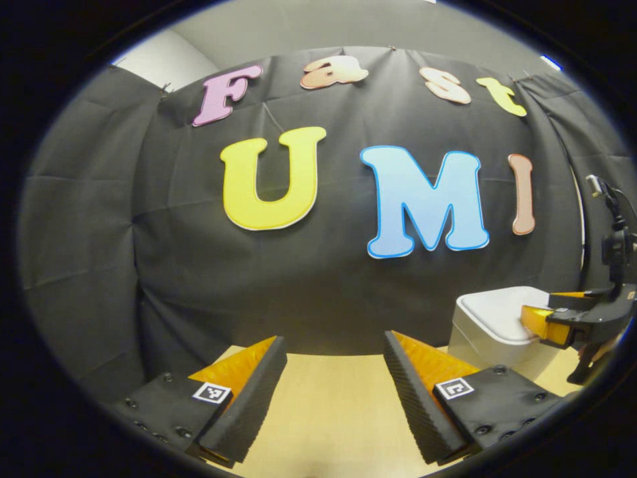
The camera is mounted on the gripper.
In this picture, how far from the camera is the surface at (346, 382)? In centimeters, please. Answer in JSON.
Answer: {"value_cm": 46.6}
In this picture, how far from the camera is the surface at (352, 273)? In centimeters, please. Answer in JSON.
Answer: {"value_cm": 56.1}
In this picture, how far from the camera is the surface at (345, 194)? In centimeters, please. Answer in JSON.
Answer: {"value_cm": 56.4}
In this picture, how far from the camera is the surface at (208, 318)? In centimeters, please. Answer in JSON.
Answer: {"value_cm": 65.2}
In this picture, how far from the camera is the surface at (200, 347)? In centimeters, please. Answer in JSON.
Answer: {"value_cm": 67.1}
